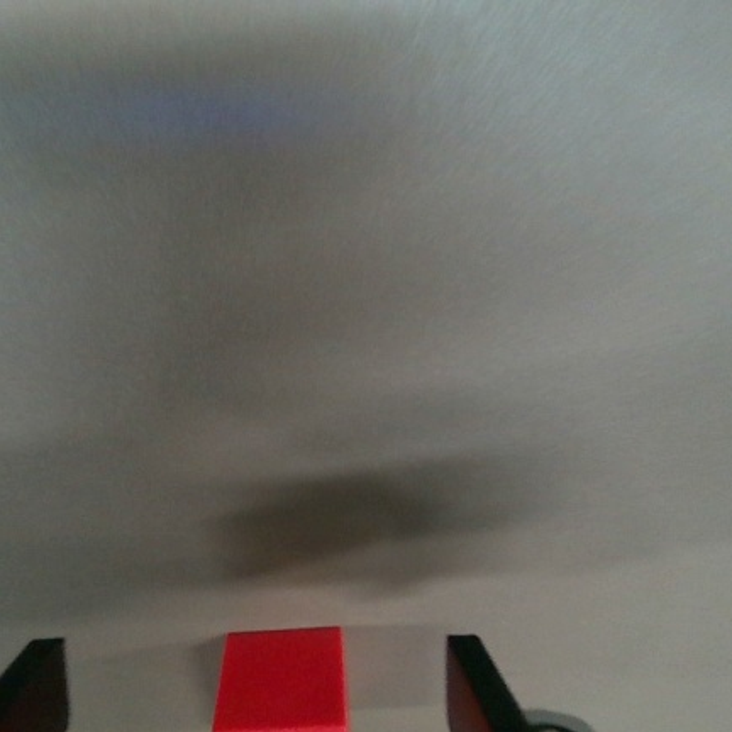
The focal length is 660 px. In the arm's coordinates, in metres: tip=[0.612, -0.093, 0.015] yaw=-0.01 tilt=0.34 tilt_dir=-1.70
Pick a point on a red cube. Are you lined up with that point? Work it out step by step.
Red cube: pixel (283, 715)
Going straight down, the gripper lands at: (266, 574)
Gap right in the image ≈ 0.005 m
Gap up in the image ≈ -0.024 m
Image right, in the arm's axes = (cos(yaw), sin(yaw)) = (cos(-0.01), sin(-0.01)) = (1.000, -0.010)
Image up, in the arm's axes = (-sin(yaw), cos(yaw)) = (0.010, 1.000)
Move = gap right · image right + gap up · image up = 0.005 · (1.000, -0.010) + (-0.024) · (0.010, 1.000) = (0.005, -0.024) m
New position = tip + move = (0.612, -0.093) + (0.005, -0.024) = (0.617, -0.117) m
Distance to move = √(0.005² + (-0.024)²) = 0.025 m
Lined up (within 0.02 m)? 0.025 ≥ 0.02, so no
